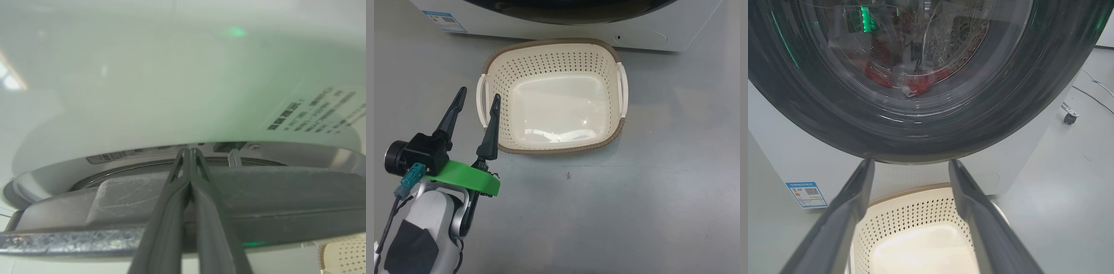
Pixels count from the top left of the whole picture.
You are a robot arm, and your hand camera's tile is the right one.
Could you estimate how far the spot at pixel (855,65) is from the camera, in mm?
285
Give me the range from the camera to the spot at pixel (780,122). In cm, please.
28.0
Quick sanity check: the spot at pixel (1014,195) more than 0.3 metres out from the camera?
Yes
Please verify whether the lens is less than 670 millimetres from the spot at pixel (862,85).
Yes
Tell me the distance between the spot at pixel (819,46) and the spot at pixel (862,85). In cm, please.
7.7
